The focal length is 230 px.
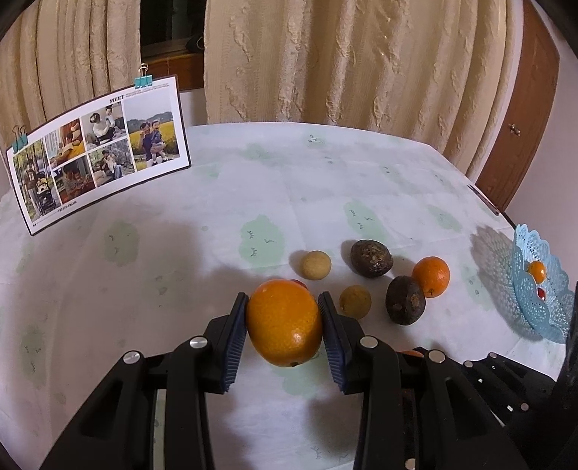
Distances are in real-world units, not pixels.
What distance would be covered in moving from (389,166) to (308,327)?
0.365 meters

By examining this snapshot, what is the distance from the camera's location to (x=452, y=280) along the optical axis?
8.22 inches

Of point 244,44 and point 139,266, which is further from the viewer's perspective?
point 244,44

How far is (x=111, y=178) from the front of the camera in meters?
0.242

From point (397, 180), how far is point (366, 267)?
217 mm

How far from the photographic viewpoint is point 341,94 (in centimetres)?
52.4

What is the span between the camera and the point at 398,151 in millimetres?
434

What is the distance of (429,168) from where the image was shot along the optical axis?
1.330 ft

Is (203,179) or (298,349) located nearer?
(298,349)

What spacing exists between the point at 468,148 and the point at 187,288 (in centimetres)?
111.1

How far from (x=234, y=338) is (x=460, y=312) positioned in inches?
8.85

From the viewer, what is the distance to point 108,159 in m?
0.230

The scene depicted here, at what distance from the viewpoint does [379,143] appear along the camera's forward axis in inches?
17.19

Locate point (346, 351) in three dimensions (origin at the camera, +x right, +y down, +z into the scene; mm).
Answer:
(21, 41, 73)

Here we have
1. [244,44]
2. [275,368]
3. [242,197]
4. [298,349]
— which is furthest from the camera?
[244,44]

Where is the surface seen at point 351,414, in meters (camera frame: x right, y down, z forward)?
(0.044, 0.123, 0.120)

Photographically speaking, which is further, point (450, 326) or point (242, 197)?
point (242, 197)

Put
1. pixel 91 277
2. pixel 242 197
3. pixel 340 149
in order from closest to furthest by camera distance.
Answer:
pixel 91 277
pixel 242 197
pixel 340 149

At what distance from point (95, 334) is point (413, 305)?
26.9 centimetres

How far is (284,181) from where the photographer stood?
0.980 ft

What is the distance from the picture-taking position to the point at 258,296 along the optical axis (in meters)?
0.104

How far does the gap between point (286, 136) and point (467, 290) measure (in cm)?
37.0

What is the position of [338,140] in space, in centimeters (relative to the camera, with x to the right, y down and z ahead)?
(9.5, -18.1, 41.1)
